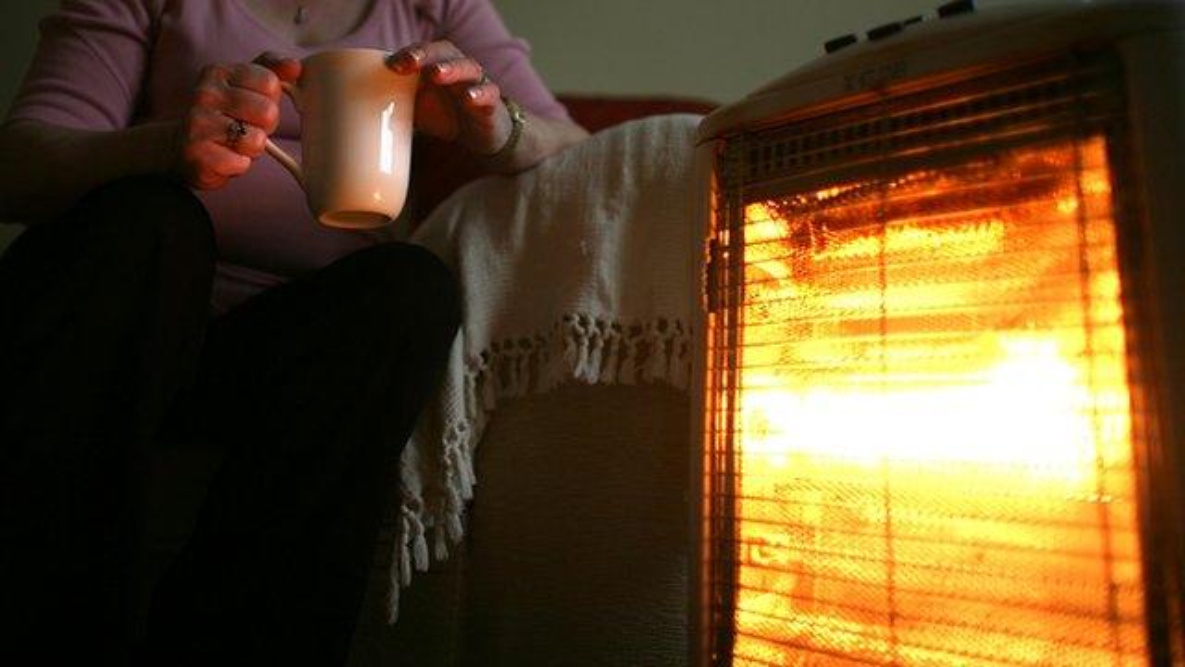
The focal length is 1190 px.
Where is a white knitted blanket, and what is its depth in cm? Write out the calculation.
Pixel: (552, 301)
Opposite edges: (389, 608), (678, 115)
Size in the image = √((678 - 389)² + (608 - 115)²) = 571 px
True size ≈ 41.0 cm
Depth = focal length · true size / size in the image = 1190 · 41.0 / 571 = 85.4 cm
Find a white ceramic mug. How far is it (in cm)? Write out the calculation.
Pixel: (352, 138)
Opposite edges: (350, 49), (354, 228)
Size in the image = √((354 - 350)² + (228 - 49)²) = 179 px
True size ≈ 11.4 cm
Depth = focal length · true size / size in the image = 1190 · 11.4 / 179 = 75.8 cm
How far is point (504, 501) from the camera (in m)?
0.869
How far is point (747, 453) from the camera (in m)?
0.680
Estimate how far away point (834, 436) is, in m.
0.649
